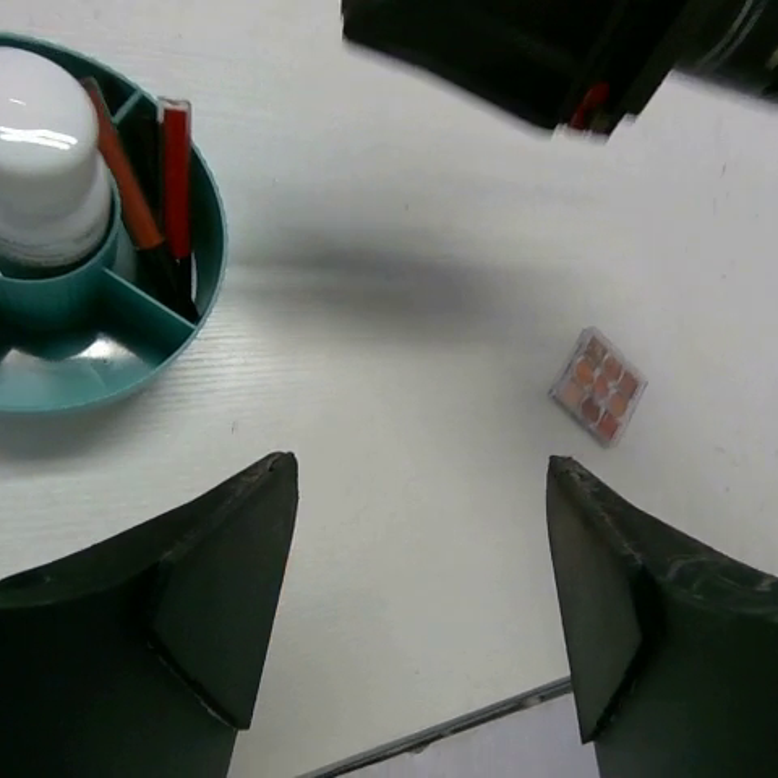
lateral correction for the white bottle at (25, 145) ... left
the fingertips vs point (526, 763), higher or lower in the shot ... higher
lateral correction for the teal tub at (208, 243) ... left
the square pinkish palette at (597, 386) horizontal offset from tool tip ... 12.5 centimetres right
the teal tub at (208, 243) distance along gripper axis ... 15.5 centimetres
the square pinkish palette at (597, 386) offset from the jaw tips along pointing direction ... 23.8 centimetres
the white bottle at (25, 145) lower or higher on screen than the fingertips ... higher
